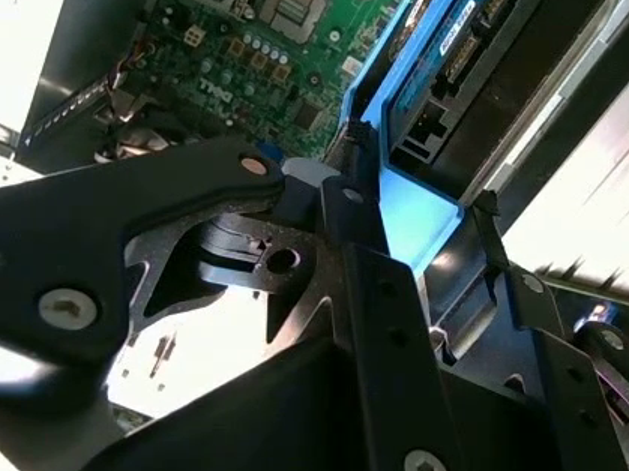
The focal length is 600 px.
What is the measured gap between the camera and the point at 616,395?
106 millimetres

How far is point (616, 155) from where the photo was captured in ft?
1.54

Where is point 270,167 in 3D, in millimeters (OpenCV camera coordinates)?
(-8, -13, 111)

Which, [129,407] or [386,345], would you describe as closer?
[386,345]

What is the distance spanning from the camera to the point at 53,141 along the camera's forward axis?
0.37 metres

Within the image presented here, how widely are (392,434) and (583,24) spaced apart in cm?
10.8

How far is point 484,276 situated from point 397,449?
69 mm

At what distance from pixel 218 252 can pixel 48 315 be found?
0.130 ft

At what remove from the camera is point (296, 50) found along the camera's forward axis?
1.438 feet

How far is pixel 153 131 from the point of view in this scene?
40.3 cm

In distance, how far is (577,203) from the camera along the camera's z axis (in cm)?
49.5

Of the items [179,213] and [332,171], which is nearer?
[179,213]

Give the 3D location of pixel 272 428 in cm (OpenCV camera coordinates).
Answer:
(-0.5, 2.2, 6.9)

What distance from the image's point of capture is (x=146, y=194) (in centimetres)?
9.1

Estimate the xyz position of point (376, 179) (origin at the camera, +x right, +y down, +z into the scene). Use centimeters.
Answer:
(1.4, -1.2, 13.0)

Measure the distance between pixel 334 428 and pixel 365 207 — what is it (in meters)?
0.05

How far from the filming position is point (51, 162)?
13.82 inches

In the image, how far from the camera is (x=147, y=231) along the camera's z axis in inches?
3.42

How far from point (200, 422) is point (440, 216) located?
0.318 feet

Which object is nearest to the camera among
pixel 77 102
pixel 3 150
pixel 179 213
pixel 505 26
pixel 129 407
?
pixel 179 213

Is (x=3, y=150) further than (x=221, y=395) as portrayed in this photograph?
Yes

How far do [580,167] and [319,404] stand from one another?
18.40 inches

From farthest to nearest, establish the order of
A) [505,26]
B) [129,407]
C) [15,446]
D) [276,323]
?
[129,407]
[505,26]
[276,323]
[15,446]
